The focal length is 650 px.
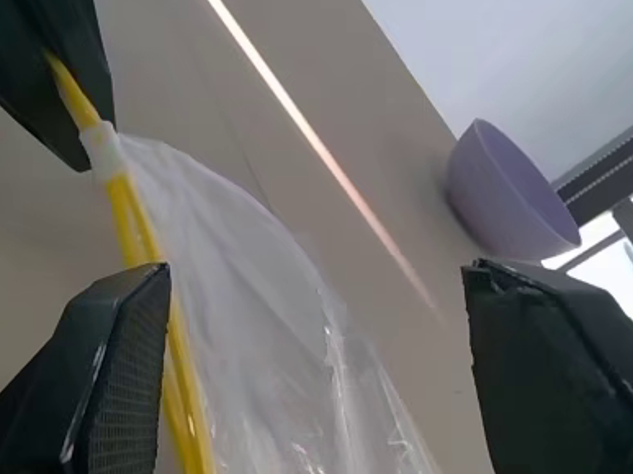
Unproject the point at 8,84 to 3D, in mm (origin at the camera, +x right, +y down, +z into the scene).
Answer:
(-65, -33, 131)

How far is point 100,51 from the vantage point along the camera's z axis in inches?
5.50

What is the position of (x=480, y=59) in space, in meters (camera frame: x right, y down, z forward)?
(0.227, -0.247, 0.915)

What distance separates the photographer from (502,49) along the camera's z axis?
35.51 inches

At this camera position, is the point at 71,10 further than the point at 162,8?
No

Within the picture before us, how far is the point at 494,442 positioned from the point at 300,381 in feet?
0.531

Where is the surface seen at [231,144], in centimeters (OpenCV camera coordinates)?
(-4.4, -4.8, 33.1)

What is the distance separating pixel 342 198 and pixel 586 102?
1.928 ft

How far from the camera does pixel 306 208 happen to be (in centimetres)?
35.0

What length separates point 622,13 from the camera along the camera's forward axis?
84.1 cm

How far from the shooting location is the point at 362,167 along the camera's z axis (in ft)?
1.490

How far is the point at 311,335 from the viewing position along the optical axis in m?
0.271

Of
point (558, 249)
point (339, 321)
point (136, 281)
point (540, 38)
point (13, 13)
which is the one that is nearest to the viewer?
point (136, 281)

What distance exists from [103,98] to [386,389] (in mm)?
193

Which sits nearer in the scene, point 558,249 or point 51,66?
point 51,66

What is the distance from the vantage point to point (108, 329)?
0.240ft

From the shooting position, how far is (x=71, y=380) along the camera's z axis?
2.60 inches

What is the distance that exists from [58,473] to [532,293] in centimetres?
5.8

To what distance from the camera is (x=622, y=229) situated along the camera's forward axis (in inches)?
33.40

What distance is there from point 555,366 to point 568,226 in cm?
54.3

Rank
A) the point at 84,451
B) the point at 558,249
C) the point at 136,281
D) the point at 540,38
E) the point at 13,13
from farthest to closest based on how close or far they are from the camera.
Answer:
the point at 540,38 → the point at 558,249 → the point at 13,13 → the point at 136,281 → the point at 84,451

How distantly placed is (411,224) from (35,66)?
0.350 meters

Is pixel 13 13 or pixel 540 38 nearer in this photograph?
pixel 13 13
